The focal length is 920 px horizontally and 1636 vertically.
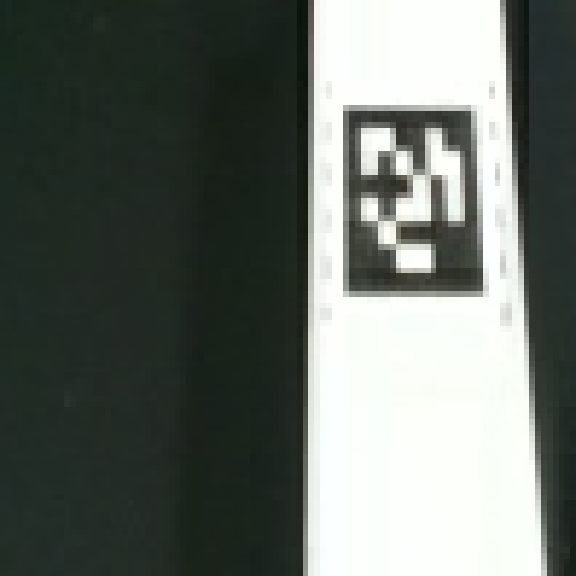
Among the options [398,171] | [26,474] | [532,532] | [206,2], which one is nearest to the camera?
[532,532]

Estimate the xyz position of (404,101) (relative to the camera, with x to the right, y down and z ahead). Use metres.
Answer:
(0.018, -0.016, 0.139)

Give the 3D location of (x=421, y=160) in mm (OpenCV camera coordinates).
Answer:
(20, -11, 135)

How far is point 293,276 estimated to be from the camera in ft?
0.546

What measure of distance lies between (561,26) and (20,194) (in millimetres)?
106

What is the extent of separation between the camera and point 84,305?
0.167 meters

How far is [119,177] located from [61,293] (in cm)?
1.7

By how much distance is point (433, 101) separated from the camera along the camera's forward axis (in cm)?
13.9

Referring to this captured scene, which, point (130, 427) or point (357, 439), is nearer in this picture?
point (357, 439)

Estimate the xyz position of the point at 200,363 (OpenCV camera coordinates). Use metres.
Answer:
(-0.015, 0.007, 0.161)

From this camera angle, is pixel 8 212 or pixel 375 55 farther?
pixel 8 212

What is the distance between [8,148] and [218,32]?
0.041 metres

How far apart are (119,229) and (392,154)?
0.058m

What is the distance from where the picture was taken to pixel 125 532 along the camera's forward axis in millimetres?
151

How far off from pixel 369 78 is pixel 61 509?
2.49 inches

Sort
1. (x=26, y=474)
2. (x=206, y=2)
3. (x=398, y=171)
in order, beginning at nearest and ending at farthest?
(x=398, y=171) → (x=26, y=474) → (x=206, y=2)

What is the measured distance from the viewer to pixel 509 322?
0.125 m

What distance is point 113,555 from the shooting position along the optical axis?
150mm

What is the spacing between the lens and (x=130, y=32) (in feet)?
0.617

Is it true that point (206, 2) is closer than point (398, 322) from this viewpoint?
No

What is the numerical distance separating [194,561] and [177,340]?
24 mm

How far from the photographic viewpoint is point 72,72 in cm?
18.5

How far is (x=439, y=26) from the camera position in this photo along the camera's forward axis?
14.4 centimetres
